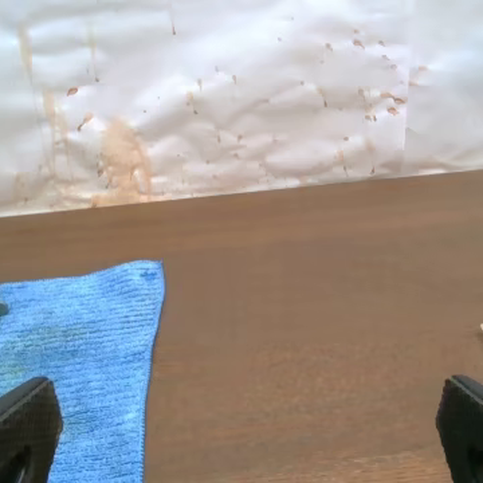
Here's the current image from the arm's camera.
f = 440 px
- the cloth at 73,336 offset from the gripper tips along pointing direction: 21.6 cm
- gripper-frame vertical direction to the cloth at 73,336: down
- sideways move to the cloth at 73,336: left by 15.5 cm
